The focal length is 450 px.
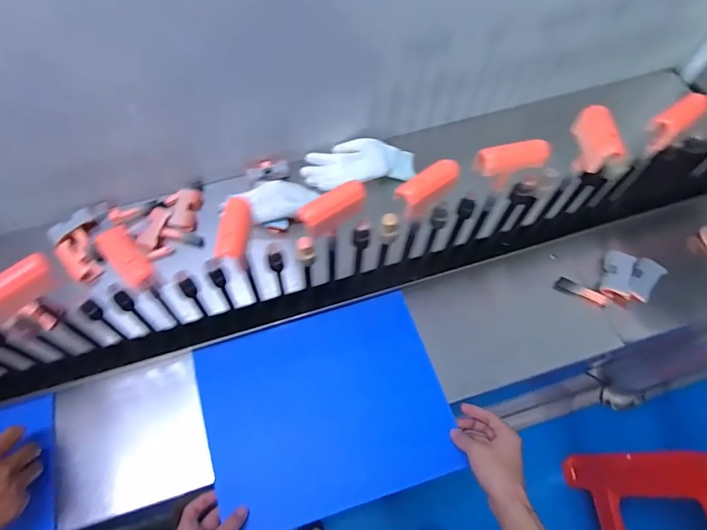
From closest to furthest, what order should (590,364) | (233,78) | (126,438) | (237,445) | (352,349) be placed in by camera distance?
(237,445), (352,349), (233,78), (126,438), (590,364)

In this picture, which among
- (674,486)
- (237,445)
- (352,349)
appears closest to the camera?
(237,445)

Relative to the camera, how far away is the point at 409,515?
4.297ft

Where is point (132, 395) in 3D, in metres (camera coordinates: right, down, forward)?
(-0.639, 0.376, 1.254)

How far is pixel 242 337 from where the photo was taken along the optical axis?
65.7 cm

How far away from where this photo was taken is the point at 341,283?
0.70 m

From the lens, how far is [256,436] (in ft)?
2.08

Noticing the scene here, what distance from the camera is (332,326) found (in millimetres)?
694

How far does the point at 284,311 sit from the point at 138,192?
35.1 centimetres

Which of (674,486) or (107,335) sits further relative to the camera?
(674,486)

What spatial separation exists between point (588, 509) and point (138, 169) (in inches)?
57.31

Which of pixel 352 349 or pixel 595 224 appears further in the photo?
pixel 595 224

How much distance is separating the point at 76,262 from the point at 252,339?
1.080 feet

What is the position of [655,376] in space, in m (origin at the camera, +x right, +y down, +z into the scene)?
(0.932, 0.347, 1.455)

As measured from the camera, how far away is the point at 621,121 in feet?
3.50

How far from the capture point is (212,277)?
1.784ft

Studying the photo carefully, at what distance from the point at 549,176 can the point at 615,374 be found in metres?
1.12

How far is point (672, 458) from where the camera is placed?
106.9cm

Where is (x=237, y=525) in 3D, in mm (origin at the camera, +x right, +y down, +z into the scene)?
(-143, 320, 544)

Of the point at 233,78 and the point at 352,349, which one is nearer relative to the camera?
the point at 352,349

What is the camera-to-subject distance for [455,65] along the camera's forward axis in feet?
2.71

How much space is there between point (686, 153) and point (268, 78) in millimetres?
672

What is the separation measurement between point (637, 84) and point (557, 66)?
0.890 ft
